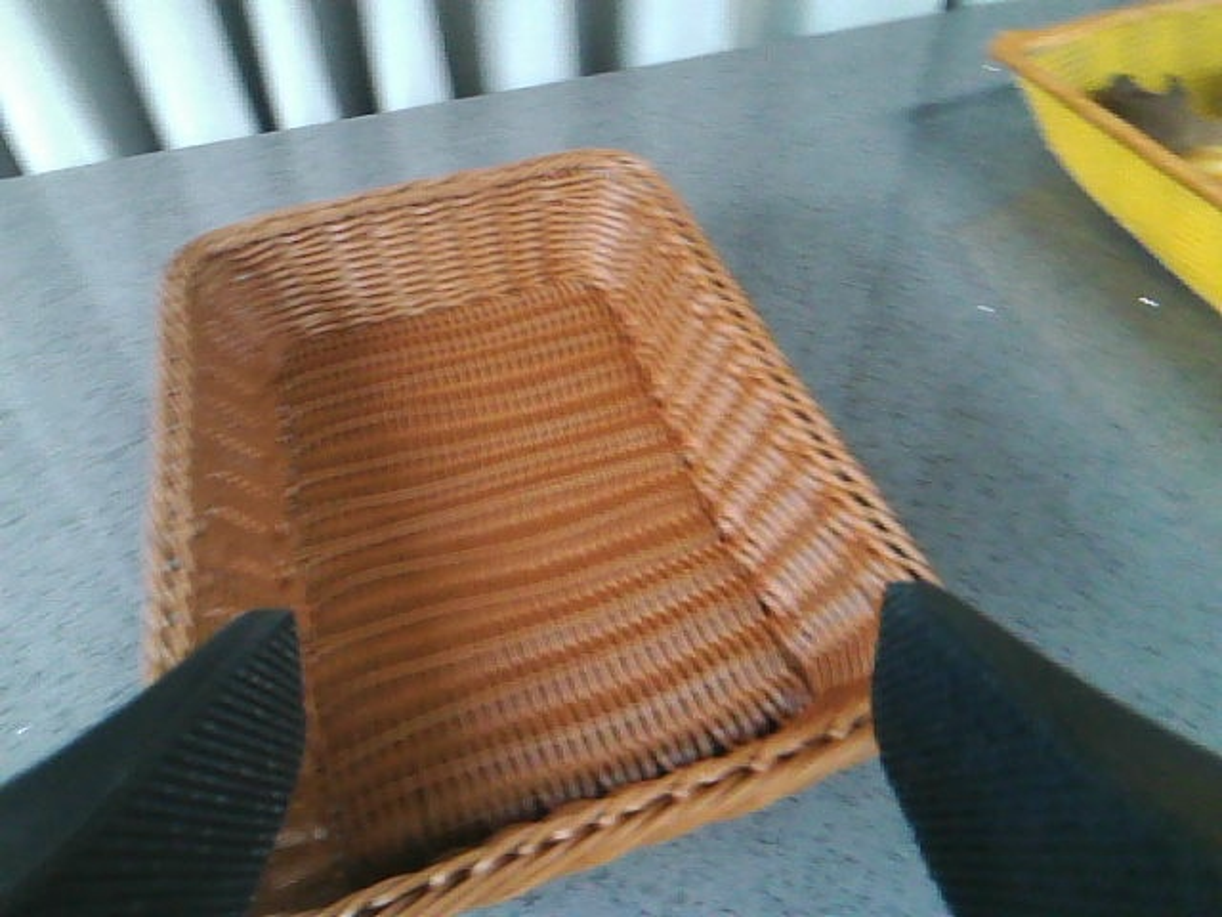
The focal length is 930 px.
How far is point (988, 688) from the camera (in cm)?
8.2
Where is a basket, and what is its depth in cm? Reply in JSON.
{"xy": [485, 425], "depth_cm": 43.2}
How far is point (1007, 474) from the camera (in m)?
0.41
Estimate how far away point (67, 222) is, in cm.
58.6
